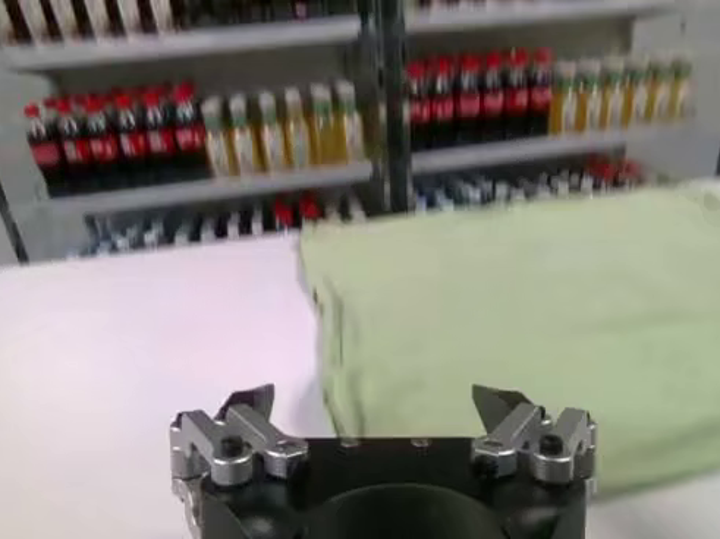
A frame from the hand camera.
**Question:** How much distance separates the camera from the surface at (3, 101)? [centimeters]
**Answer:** The surface at (3, 101) sits about 114.0 centimeters away.

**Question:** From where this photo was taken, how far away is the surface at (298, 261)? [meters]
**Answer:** Estimated at 0.483 meters.

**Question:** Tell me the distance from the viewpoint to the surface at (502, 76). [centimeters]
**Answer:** The camera is 124.5 centimeters from the surface at (502, 76).

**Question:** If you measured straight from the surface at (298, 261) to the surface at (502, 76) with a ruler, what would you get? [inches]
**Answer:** Just about 39.4 inches.

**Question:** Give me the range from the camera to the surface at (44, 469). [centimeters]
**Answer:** 27.2 centimeters from the camera.

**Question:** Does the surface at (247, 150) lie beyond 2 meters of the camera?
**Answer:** No.

